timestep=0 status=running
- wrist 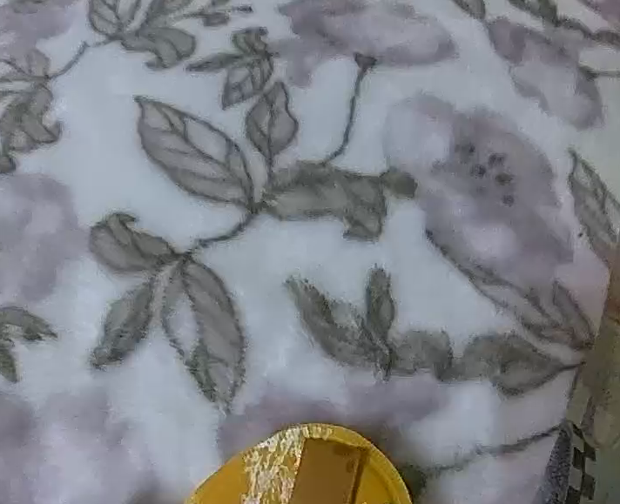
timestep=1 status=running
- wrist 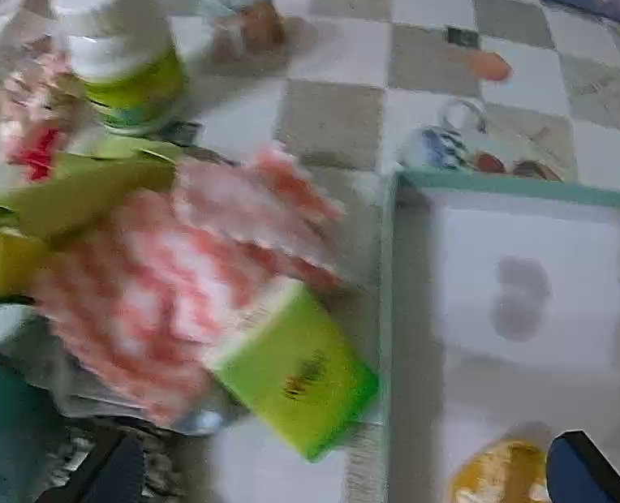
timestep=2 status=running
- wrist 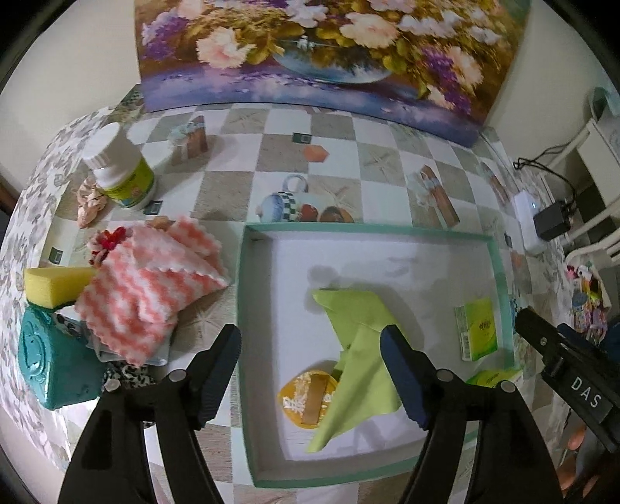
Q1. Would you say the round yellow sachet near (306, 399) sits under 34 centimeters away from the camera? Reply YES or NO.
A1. YES

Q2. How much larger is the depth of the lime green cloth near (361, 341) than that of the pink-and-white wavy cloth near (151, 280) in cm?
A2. 3.0 centimeters

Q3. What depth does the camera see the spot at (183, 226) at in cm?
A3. 19.1 centimeters

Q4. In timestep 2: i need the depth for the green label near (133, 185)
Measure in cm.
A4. 18.6 centimeters

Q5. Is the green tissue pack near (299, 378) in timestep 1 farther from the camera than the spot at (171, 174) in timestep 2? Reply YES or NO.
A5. NO

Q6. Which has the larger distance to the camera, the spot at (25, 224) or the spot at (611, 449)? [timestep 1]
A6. The spot at (611, 449)

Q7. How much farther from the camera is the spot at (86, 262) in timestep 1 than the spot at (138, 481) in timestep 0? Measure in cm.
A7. 7.8 centimeters

